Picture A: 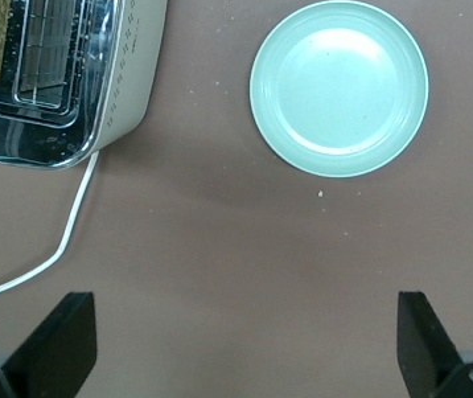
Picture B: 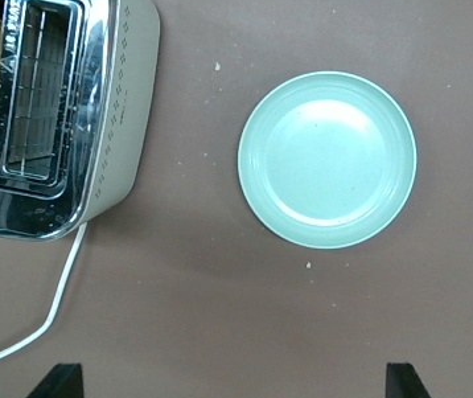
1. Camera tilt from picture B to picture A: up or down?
down
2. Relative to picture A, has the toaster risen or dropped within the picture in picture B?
dropped
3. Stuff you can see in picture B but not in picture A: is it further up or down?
up
